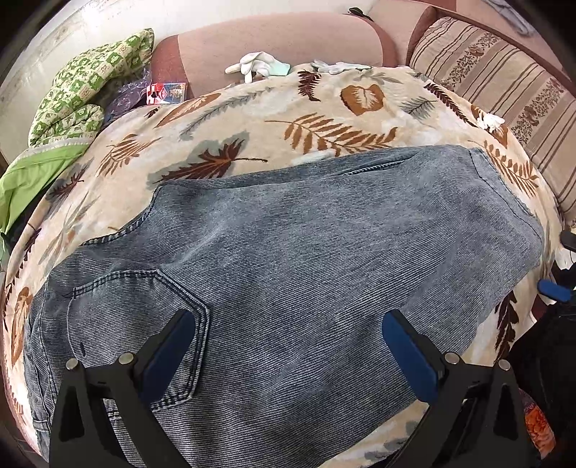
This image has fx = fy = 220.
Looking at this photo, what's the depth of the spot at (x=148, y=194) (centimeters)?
22.8 centimeters.
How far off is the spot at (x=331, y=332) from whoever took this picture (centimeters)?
11.7 centimeters.
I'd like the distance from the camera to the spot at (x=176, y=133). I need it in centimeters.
31.1 centimeters.
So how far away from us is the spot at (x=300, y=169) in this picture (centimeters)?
20.5 centimeters.
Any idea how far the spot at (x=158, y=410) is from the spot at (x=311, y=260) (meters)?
0.142 meters.
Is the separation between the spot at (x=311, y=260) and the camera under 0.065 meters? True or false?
False.
